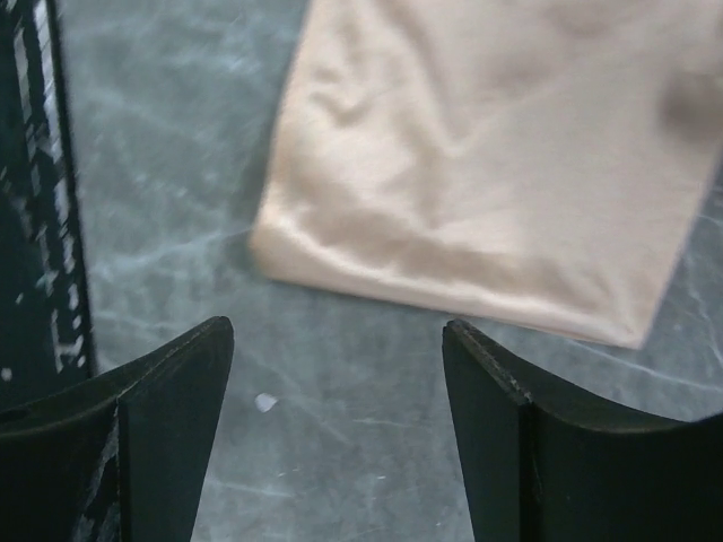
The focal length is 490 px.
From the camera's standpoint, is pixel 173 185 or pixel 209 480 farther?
pixel 209 480

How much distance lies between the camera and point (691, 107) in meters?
0.289

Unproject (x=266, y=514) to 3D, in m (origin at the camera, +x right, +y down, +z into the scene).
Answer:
(-0.050, 0.127, 0.255)

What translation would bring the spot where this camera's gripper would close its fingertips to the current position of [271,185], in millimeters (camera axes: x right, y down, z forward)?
(-29, -53, 51)

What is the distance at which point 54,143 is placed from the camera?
18.6 cm

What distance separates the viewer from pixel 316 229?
0.215 meters

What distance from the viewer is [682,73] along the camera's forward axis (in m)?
0.281

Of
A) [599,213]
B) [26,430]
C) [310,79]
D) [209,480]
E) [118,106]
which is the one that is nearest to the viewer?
[26,430]

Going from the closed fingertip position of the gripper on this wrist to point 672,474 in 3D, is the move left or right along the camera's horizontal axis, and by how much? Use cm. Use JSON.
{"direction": "right", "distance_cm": 3.8}

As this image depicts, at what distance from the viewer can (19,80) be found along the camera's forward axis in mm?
177

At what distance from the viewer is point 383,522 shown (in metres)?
0.282

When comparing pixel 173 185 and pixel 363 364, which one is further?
pixel 363 364

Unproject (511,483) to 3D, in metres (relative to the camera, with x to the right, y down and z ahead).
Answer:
(0.026, 0.037, 0.086)

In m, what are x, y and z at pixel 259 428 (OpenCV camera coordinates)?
(-0.051, 0.078, 0.243)

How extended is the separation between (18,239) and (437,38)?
0.199 m

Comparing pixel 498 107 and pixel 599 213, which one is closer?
pixel 498 107

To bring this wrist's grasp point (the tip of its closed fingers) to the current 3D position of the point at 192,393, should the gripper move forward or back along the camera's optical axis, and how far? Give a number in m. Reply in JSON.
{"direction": "back", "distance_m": 0.034}

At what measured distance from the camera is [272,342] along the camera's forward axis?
235 mm

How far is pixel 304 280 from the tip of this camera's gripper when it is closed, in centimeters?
7.1

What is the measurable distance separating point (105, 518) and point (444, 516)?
0.263 metres

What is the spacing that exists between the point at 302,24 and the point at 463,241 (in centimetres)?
12.6

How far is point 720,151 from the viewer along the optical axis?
0.998ft

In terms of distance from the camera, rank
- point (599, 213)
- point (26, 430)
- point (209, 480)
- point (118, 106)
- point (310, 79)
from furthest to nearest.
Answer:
point (599, 213), point (209, 480), point (310, 79), point (118, 106), point (26, 430)

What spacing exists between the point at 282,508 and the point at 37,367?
139 mm

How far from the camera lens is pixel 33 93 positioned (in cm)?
18.0

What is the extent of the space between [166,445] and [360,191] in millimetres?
153

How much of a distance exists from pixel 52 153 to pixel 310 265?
0.362 ft
